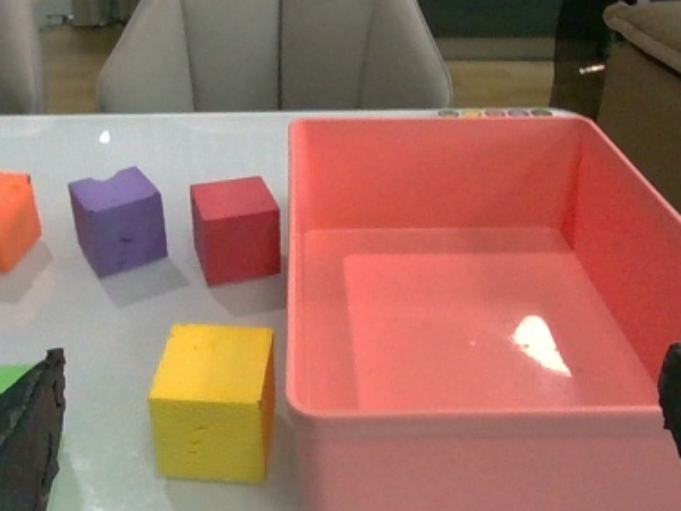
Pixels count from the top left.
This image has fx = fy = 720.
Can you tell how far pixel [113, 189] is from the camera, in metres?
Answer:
Maybe 0.562 metres.
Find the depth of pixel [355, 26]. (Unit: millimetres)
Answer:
I'd estimate 1005 millimetres.
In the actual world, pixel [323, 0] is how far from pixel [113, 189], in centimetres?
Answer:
About 56.9 centimetres, straight-line.
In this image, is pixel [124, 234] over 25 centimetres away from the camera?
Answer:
yep
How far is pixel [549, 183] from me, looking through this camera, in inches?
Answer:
Roughly 24.5 inches.
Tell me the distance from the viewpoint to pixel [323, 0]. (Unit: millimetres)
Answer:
The camera is 1012 millimetres from pixel [323, 0].
